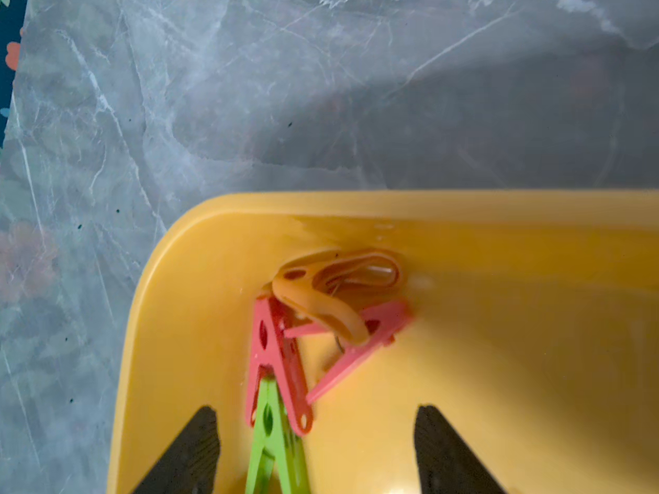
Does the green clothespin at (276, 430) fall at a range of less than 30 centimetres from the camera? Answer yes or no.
Yes
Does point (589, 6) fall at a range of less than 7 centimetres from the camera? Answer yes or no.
No
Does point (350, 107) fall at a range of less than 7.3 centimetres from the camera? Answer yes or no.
No
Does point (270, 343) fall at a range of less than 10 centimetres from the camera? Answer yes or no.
No
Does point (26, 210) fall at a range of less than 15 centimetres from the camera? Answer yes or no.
No
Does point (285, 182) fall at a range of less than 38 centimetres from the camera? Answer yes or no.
Yes
